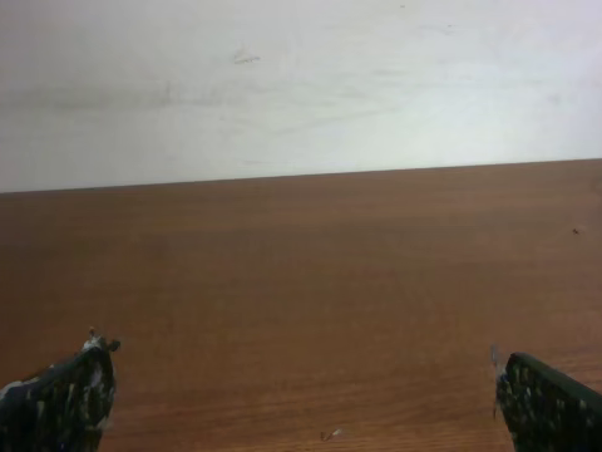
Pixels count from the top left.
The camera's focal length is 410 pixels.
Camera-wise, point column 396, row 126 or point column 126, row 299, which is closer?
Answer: point column 126, row 299
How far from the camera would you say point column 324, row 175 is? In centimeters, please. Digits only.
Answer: 62
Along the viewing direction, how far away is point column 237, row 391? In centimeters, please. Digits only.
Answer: 30
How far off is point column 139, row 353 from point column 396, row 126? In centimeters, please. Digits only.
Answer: 45
